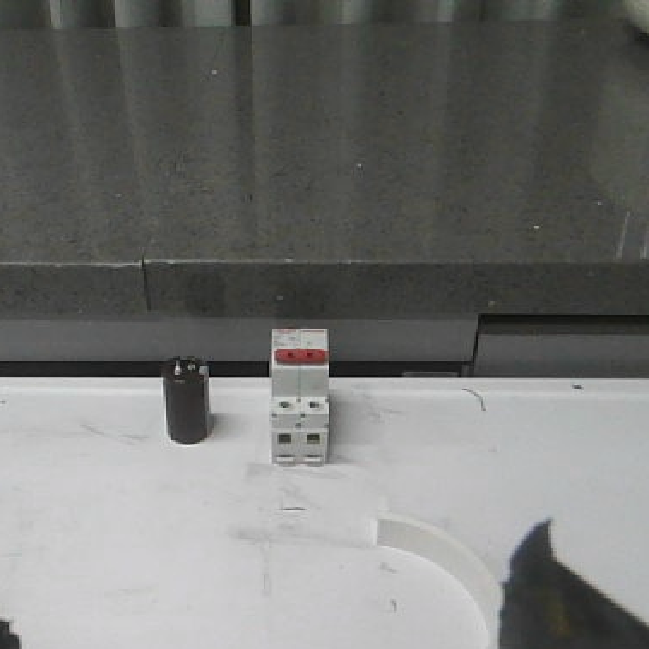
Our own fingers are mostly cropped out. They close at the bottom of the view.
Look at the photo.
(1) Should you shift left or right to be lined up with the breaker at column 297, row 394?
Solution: With respect to the fingers, the breaker at column 297, row 394 is located on the right.
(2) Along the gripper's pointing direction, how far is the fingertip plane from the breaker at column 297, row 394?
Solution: Counting only the direction the gripper points, the breaker at column 297, row 394 is ahead of the jaw tips by 384 mm.
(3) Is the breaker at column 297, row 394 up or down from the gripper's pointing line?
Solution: To aim directly at the breaker at column 297, row 394, the end effector must shift, in its own frame, down.
